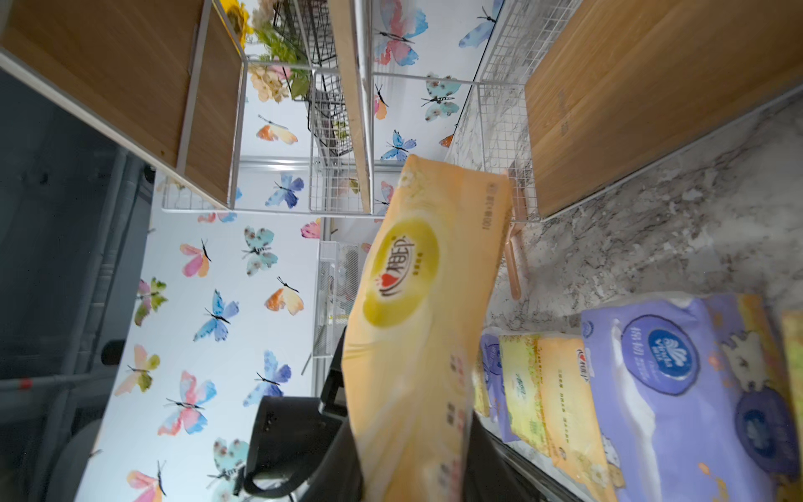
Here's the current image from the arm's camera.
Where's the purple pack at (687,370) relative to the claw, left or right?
Horizontally, the purple pack at (687,370) is offset from the gripper to the right.

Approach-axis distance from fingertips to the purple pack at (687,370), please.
Along the tool axis, the purple pack at (687,370) sits beyond the tool tip by 5 cm.

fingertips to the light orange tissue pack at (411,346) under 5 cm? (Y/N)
Y

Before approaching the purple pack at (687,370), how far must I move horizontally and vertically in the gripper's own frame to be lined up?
To line the gripper up with the purple pack at (687,370) in its own frame, it should move 16 cm to the right and 4 cm down.

